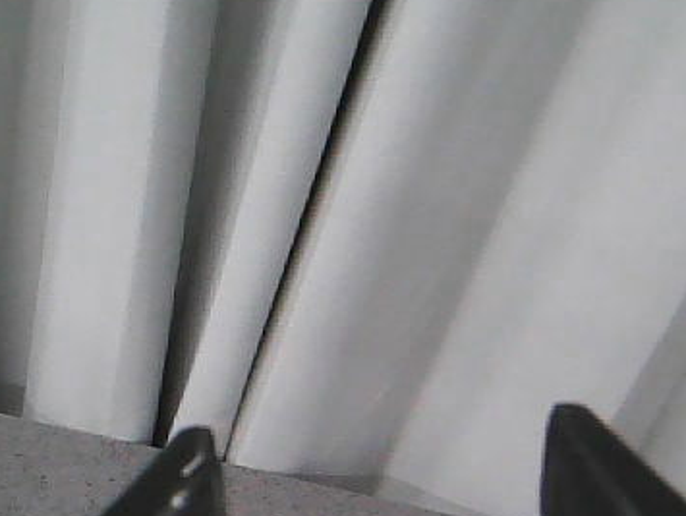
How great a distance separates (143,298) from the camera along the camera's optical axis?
0.596 meters

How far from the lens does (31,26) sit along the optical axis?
55.3 cm

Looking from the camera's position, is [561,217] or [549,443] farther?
[561,217]

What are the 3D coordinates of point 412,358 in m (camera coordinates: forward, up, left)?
(0.653, -0.069, -0.048)

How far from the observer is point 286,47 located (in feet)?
1.642

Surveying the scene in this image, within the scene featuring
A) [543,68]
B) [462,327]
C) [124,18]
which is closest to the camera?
[124,18]

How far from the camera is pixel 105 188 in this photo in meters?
0.559

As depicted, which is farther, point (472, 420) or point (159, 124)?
point (472, 420)

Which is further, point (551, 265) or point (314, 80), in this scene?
point (551, 265)

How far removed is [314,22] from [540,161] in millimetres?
169

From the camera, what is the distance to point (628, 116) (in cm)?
53.1

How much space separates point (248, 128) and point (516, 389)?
0.833ft

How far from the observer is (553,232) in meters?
0.582

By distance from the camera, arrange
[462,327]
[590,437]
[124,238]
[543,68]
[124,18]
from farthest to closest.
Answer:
1. [462,327]
2. [124,238]
3. [543,68]
4. [124,18]
5. [590,437]

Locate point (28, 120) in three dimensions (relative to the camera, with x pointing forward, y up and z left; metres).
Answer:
(0.586, 0.084, 0.191)

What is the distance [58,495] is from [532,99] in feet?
1.263

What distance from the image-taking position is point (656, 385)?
2.010 feet

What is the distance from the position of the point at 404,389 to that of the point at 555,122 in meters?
0.224

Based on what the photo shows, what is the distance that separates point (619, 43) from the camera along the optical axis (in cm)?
51.8

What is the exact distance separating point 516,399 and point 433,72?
0.823 feet

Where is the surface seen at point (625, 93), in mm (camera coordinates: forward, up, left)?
(526, 92, -158)

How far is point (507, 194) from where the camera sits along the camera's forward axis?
23.03 inches

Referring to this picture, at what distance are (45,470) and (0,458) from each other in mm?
29
